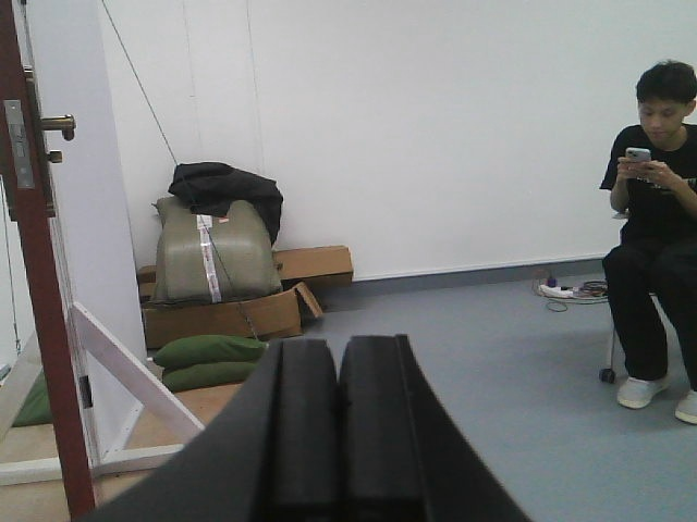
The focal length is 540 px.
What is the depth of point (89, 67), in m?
1.956
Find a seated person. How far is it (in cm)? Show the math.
Location: (653, 218)
Opposite edges: (648, 70), (648, 405)
Size in the image = 405 - 70 = 335 px
Actual size: about 116.5 cm
Distance from the camera = focal length * actual size / size in the image = 540 * 116.5 / 335 = 187.8 cm
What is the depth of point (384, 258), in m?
3.391
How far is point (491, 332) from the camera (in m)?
2.690
